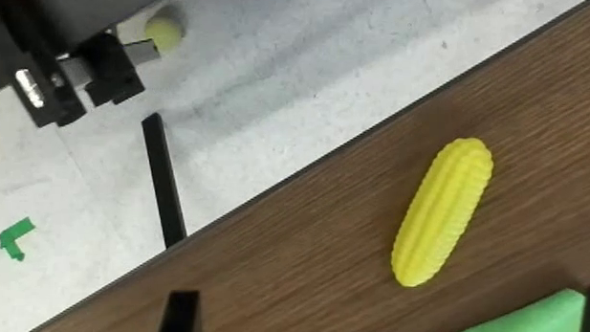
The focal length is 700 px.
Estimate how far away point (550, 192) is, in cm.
43.4
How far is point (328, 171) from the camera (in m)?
0.440
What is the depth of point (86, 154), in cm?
121.9
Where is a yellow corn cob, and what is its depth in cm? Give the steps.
Location: (452, 185)
Edge pixels: (403, 285), (476, 139)
Apparent size = sqrt((476 - 403)**2 + (285 - 139)**2) = 163 px
Actual size ~ 9.9 cm
Depth = focal length * actual size / apparent size = 700 * 9.9 / 163 = 42.5 cm
